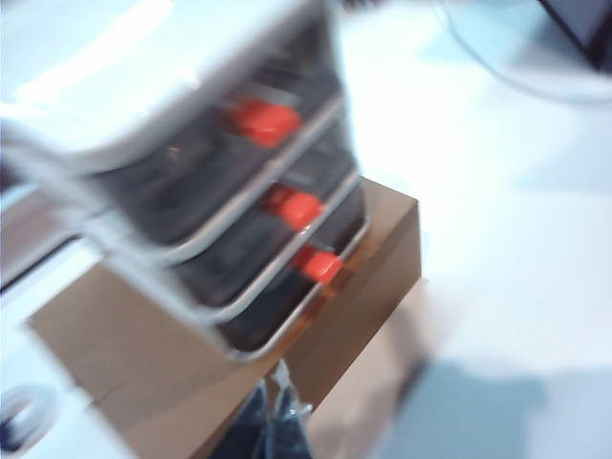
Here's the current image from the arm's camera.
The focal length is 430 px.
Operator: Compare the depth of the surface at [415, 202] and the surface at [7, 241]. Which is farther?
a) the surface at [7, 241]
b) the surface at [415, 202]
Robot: a) the surface at [7, 241]
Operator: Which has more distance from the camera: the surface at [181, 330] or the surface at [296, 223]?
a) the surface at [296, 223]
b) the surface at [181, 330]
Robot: b) the surface at [181, 330]
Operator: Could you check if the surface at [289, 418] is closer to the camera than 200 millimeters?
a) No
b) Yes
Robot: b) Yes
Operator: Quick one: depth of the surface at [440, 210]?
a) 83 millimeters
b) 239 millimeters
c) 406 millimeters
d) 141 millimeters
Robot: c) 406 millimeters
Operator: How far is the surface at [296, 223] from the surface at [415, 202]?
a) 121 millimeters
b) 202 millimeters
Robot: a) 121 millimeters
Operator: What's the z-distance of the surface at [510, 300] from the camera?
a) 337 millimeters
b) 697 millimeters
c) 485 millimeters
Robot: a) 337 millimeters
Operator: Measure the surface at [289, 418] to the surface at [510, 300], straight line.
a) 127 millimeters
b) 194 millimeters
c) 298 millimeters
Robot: c) 298 millimeters
